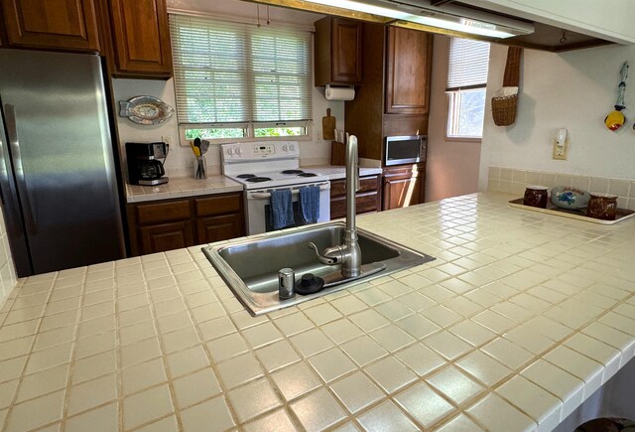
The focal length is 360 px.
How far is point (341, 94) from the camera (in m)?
3.686
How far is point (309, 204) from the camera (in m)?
3.012
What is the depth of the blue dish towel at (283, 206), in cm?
285.2
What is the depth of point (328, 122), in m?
3.908
